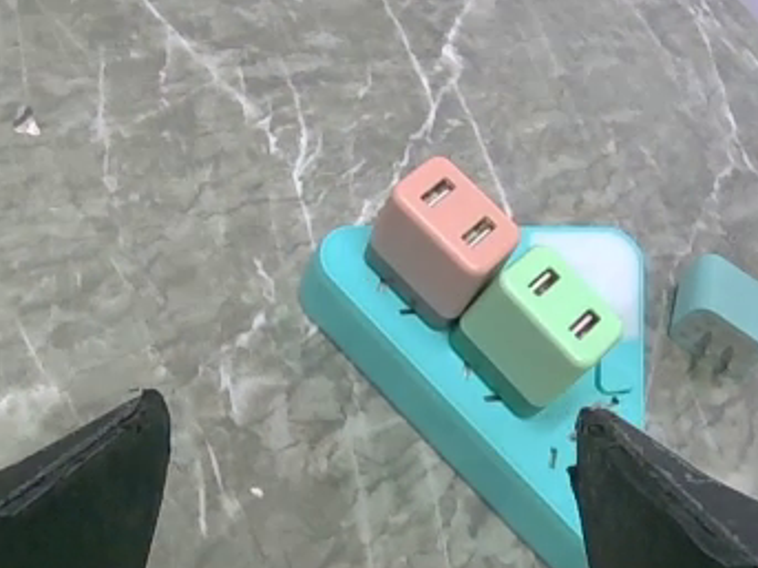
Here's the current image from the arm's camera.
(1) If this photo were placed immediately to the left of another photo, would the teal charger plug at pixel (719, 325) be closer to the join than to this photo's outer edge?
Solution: yes
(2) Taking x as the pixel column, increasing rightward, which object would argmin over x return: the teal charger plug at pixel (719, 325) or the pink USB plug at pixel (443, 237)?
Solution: the pink USB plug
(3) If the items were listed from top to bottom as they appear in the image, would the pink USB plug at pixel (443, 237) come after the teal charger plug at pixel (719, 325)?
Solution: no
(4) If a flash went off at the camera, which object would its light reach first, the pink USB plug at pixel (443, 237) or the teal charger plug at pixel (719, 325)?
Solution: the pink USB plug
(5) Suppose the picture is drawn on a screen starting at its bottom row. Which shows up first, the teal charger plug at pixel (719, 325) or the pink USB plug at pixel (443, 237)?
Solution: the teal charger plug
